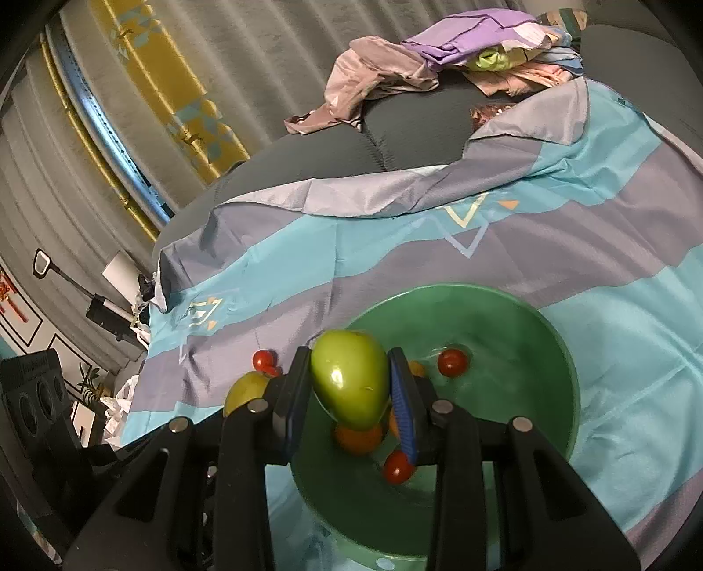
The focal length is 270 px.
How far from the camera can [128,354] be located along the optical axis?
158.7 centimetres

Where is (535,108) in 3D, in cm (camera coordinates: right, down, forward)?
(32.6, -31.8, 31.8)

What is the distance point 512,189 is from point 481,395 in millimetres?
343

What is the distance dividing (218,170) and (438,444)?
114.4 centimetres

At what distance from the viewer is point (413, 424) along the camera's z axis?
0.07 metres

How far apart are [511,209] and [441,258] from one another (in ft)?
0.47

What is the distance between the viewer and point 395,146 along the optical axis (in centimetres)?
50.9

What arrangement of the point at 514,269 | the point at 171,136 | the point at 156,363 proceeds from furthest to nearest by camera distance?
1. the point at 171,136
2. the point at 156,363
3. the point at 514,269

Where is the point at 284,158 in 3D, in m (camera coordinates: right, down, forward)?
(-0.159, -0.300, 0.565)

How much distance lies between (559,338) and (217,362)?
1.472 feet

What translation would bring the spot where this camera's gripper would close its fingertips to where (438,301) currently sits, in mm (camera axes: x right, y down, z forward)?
(72, -24, 94)

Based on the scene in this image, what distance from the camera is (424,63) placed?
0.38 metres

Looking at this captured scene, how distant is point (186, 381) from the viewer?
0.38 m

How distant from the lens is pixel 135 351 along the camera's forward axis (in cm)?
156.9

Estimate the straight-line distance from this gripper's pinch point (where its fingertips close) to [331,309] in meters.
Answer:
0.21

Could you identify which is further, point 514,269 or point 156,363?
point 156,363

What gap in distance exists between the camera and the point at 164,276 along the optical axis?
2.151ft

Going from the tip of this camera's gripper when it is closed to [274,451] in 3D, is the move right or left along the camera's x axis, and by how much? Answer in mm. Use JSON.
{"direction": "left", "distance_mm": 23}

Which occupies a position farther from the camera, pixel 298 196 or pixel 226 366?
pixel 298 196

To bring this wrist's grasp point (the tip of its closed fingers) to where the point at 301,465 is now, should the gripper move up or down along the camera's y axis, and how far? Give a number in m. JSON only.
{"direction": "down", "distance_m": 0.093}

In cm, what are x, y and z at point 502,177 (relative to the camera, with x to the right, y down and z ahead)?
(25.0, -18.3, 37.4)

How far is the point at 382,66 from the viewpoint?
15.94 inches

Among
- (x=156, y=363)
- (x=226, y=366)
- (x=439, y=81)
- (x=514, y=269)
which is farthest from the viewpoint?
(x=156, y=363)

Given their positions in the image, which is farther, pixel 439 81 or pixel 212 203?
pixel 212 203

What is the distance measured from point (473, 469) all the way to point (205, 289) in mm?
743

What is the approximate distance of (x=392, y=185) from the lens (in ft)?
1.53

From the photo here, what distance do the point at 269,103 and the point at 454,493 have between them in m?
1.11
